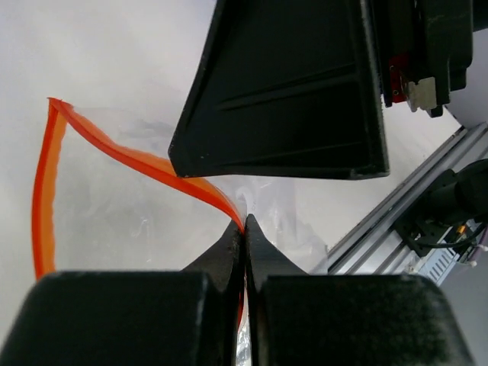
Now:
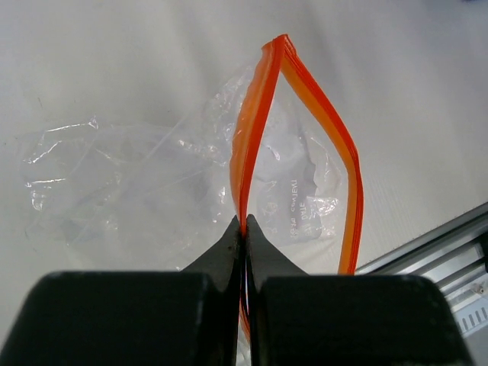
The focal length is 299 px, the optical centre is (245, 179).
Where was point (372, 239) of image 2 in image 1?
[308, 245]
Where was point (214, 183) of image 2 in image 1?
[154, 222]
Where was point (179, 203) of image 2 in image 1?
[124, 247]
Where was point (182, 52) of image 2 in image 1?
[109, 123]
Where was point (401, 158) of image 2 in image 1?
hidden
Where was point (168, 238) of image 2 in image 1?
hidden
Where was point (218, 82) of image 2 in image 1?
[144, 141]
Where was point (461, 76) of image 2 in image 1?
hidden
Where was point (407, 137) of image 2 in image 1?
hidden
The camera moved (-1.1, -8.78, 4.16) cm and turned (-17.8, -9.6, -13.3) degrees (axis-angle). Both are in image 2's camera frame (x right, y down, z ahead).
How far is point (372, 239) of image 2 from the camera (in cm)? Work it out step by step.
Match in image 1: (308, 245)
Lens distortion: small
With the camera's turn undone = (308, 245) rotated by (17.8, 9.6, 13.3) degrees = (353, 171)
Disparity in y = 171 − 239 = -68 px
Pixels from centre = 171 − 179 = -8 px
Depth = (focal length × move down − pixels from centre × move ahead) ÷ disparity = (299 × (-8.78) − (-8) × 4.16) ÷ (-68) = (-2625.22 − (-33.28)) ÷ (-68) = -2591.94 ÷ (-68) = 38.1 cm
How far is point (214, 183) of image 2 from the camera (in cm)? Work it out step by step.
Match in image 1: (154, 222)
Lens distortion: small
With the camera's turn undone = (154, 222) rotated by (17.8, 9.6, 13.3) degrees = (209, 113)
Disparity in y = 113 − 183 = -70 px
Pixels from centre = 113 − 179 = -66 px
Depth = (focal length × move down − pixels from centre × move ahead) ÷ disparity = (299 × (-8.78) − (-66) × 4.16) ÷ (-70) = (-2625.22 − (-274.56)) ÷ (-70) = -2350.66 ÷ (-70) = 33.6 cm
